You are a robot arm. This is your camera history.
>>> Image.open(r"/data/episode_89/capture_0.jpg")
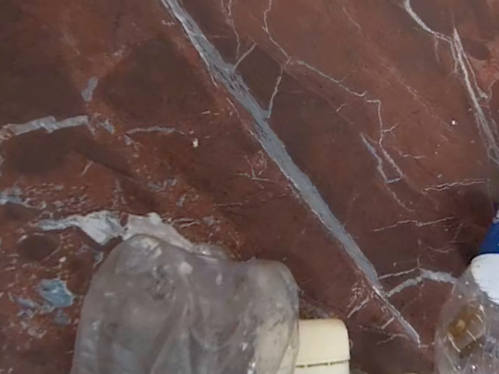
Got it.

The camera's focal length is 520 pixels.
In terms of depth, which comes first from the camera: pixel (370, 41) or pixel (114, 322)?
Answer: pixel (114, 322)
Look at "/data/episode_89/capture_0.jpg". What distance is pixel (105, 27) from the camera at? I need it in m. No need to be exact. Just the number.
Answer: 0.19
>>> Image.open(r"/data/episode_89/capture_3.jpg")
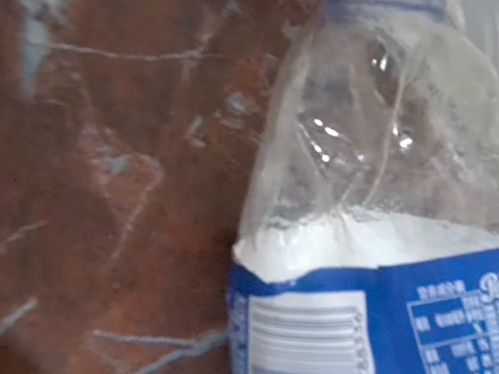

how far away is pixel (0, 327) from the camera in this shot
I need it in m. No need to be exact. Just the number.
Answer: 0.10
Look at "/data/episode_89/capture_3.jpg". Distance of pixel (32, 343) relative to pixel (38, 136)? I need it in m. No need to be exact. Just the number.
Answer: 0.03
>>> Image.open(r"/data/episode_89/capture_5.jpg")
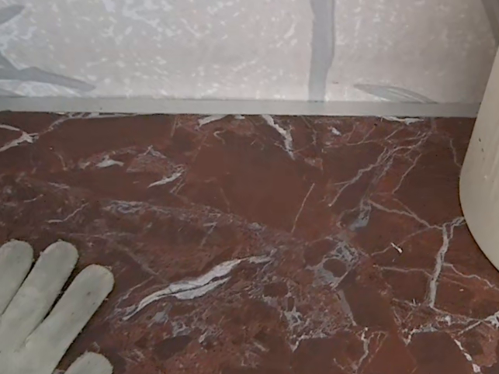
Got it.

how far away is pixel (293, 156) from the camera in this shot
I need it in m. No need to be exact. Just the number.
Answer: 0.52
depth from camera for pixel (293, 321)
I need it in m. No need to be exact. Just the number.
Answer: 0.42
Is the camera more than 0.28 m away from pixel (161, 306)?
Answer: Yes
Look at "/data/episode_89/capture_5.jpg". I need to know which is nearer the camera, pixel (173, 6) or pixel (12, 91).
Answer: pixel (173, 6)
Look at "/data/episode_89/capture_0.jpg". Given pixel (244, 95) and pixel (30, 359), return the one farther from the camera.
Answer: pixel (244, 95)
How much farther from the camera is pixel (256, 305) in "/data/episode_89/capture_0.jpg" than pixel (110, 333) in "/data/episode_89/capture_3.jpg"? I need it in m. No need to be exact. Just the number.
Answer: 0.03
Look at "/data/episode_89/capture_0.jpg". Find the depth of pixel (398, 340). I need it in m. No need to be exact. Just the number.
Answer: 0.21
